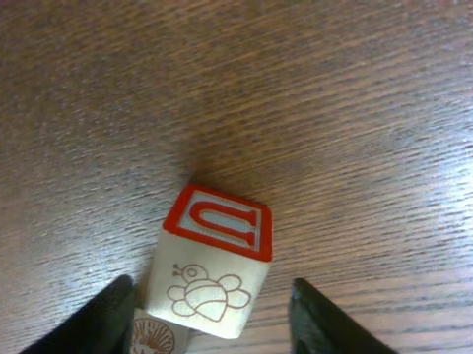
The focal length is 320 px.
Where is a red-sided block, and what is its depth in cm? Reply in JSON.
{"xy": [212, 265], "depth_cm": 8.2}
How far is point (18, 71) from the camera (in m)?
0.10
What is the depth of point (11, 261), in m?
0.14
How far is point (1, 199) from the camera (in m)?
0.12
